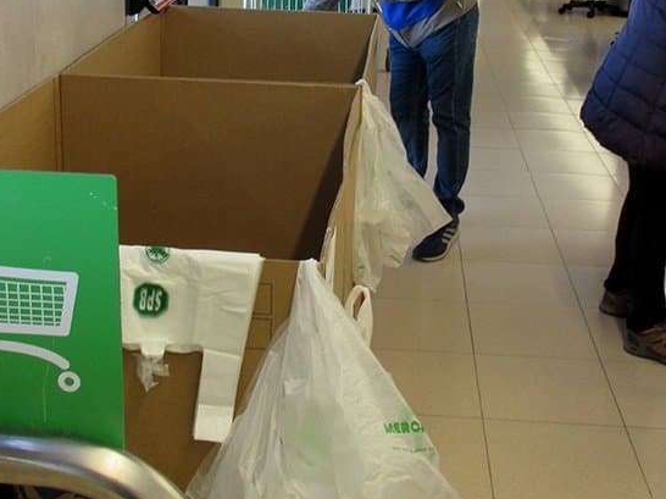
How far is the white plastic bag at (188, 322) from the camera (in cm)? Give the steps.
Edge pixels: (196, 249), (197, 441)
True span ≈ 26.9 cm
Apparent span = sqrt((197 - 196)^2 + (441 - 249)^2) = 192 px
Focal length ≈ 990 px
Distance = focal length * true span / apparent span = 990 * 26.9 / 192 = 138.7 cm
